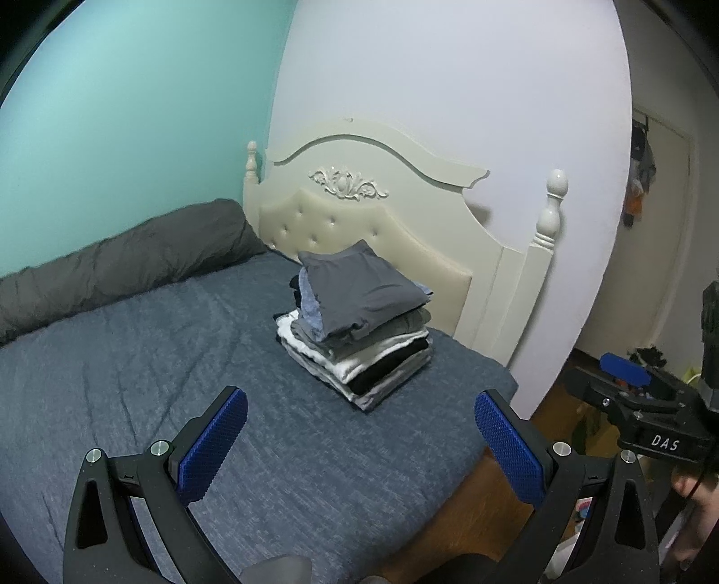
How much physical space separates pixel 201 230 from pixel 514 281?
1.168 meters

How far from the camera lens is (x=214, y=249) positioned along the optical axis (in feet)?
3.398

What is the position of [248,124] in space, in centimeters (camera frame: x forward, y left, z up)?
(115.7, 60.3, 97.4)

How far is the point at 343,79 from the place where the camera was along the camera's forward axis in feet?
2.862

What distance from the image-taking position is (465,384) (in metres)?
0.645

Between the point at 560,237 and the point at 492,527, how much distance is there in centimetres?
96.9

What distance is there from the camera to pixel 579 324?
0.634 m

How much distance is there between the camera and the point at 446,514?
71.9 centimetres

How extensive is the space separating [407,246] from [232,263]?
77.5cm

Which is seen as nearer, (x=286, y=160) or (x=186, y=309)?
(x=186, y=309)

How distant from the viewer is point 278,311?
0.907 meters

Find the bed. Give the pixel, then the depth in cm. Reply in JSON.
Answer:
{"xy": [135, 382], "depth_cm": 51.4}

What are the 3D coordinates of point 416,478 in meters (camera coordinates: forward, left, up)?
(0.428, -0.100, -0.311)

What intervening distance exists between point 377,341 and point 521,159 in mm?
647

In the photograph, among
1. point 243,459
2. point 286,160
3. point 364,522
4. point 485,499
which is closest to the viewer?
point 364,522

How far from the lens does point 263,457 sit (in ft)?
1.469

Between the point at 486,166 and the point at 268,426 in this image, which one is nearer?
the point at 268,426

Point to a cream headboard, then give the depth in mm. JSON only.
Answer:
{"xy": [382, 216], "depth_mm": 860}

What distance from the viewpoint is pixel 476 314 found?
0.777m

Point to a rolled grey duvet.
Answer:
[113, 270]
